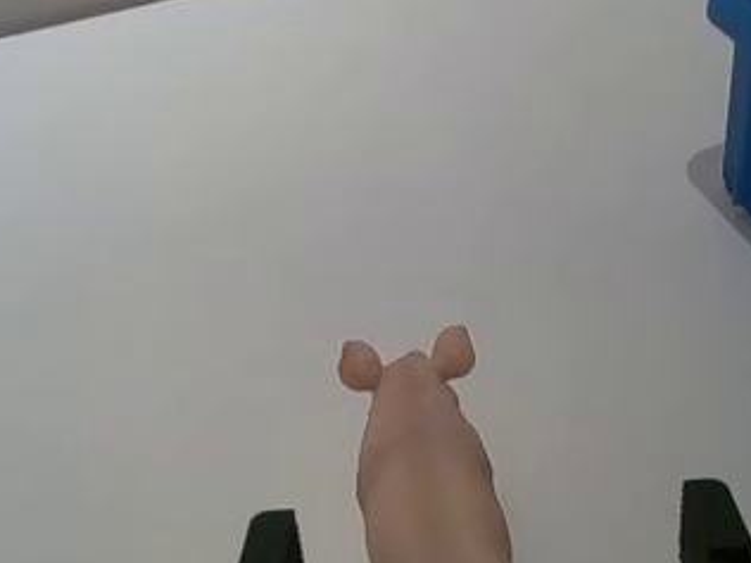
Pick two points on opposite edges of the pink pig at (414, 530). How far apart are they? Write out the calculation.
True size ≈ 2.6 cm
Opposite edges: (366, 537), (503, 519)
Apparent size = √((503 − 366)² + (537 − 519)²) = 138 px
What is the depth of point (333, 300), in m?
0.285
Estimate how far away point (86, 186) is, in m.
0.333
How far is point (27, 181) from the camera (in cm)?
33.5
